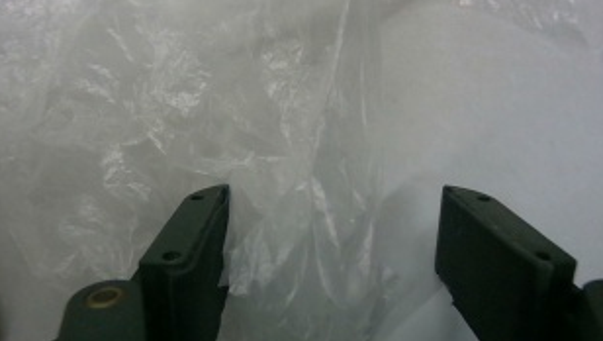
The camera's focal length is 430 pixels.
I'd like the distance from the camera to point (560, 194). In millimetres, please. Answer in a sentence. Point (560, 194) appears at a camera distance of 118 millimetres.
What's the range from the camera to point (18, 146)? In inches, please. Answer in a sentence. From the viewpoint of this photo, point (18, 146) is 4.6 inches away.
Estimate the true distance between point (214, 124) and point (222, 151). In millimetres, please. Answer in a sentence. The actual distance between point (214, 124) and point (222, 151) is close to 7 millimetres.
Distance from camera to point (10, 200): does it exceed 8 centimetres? yes
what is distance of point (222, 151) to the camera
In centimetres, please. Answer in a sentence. From where the picture was taken, point (222, 151) is about 10.1 centimetres away.
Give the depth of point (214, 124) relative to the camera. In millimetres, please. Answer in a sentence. The depth of point (214, 124) is 103 millimetres.
